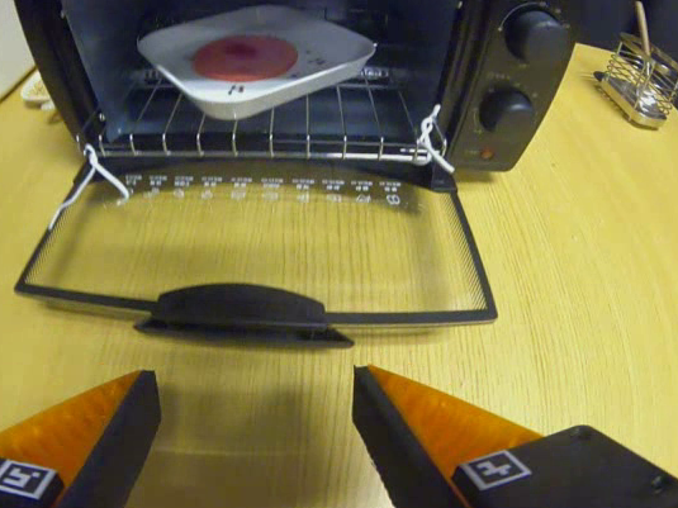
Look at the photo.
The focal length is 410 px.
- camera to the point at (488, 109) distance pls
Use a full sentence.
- The range from the camera to the point at (488, 109) is 0.237 m.
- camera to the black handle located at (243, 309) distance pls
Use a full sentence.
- The range from the camera to the black handle located at (243, 309) is 0.191 m.
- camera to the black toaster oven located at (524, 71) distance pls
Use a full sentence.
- The range from the camera to the black toaster oven located at (524, 71) is 0.212 m.
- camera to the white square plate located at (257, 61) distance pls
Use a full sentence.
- The range from the camera to the white square plate located at (257, 61) is 0.251 m.
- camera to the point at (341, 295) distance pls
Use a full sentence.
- The range from the camera to the point at (341, 295) is 0.242 m.
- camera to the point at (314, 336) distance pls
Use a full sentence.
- The range from the camera to the point at (314, 336) is 0.213 m.
